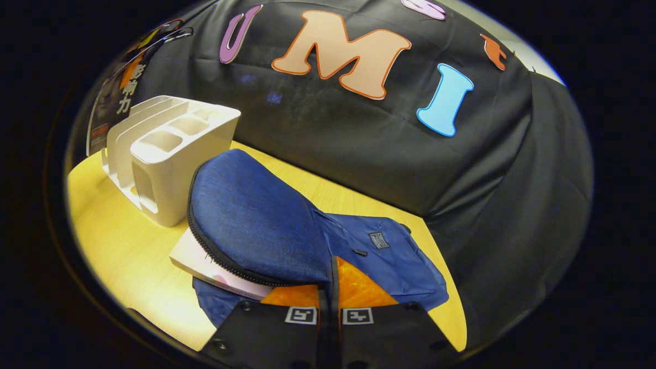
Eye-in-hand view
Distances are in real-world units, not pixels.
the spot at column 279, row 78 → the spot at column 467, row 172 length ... 80 centimeters
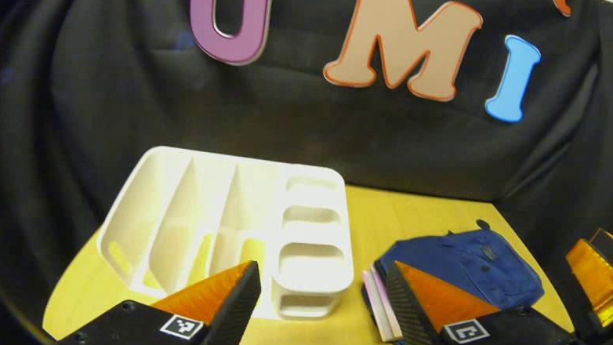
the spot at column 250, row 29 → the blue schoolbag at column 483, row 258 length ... 70 centimeters
